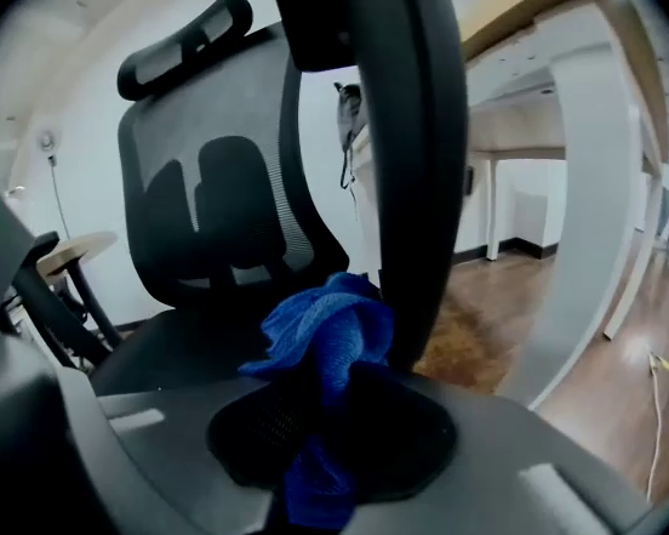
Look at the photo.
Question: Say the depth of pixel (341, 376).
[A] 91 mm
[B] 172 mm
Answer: A

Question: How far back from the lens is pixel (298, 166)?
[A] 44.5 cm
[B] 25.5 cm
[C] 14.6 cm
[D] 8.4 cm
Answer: B

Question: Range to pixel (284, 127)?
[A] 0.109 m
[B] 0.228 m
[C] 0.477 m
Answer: B

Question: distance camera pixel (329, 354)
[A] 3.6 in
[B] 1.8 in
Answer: A

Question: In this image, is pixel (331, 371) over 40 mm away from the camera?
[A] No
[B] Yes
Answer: B

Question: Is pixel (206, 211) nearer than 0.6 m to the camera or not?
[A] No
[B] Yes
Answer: B

